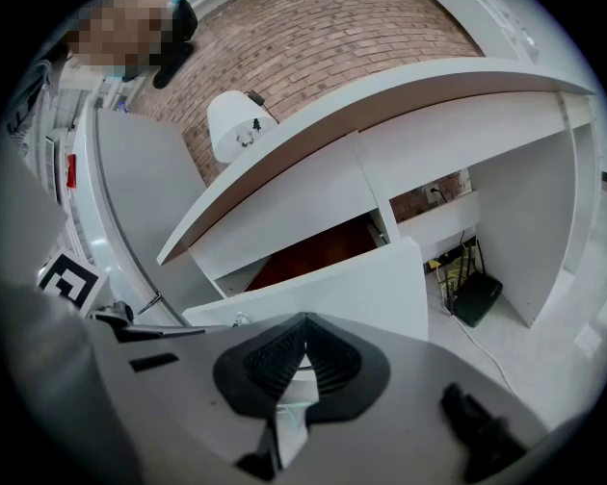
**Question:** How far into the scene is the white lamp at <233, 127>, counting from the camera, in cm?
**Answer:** 29.0 centimeters or so.

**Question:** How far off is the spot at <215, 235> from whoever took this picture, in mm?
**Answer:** 205 millimeters from the camera.

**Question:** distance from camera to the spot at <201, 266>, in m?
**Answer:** Roughly 0.248 meters.

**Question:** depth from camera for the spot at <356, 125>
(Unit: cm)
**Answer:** It's roughly 10.1 centimeters from the lens.

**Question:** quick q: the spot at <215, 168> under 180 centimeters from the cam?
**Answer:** Yep

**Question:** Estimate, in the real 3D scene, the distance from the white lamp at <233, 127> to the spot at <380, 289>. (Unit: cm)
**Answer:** Close to 44.2 centimeters.

